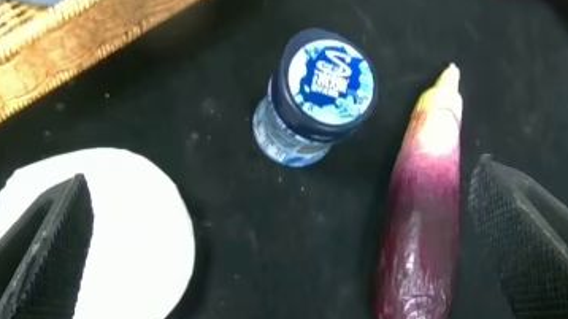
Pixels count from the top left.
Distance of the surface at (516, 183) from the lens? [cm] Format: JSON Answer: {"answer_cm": 10.9}
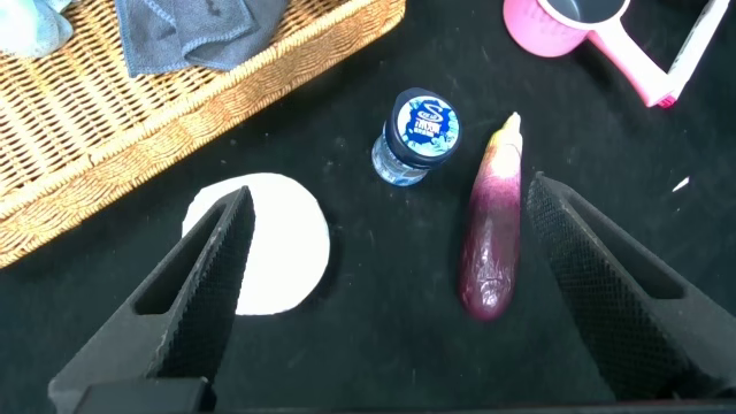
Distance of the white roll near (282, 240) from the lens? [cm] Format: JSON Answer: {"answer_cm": 26.9}
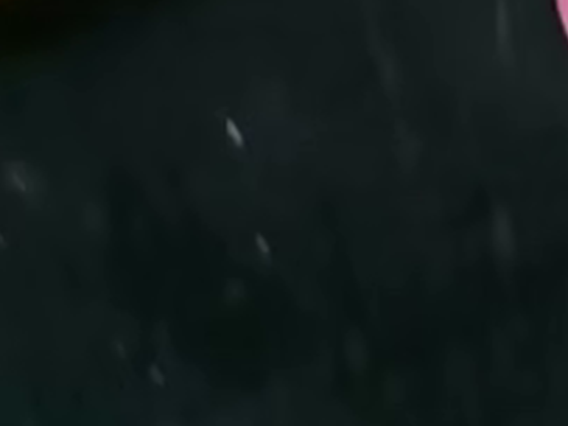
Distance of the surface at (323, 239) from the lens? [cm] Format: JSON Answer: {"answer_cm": 28.2}
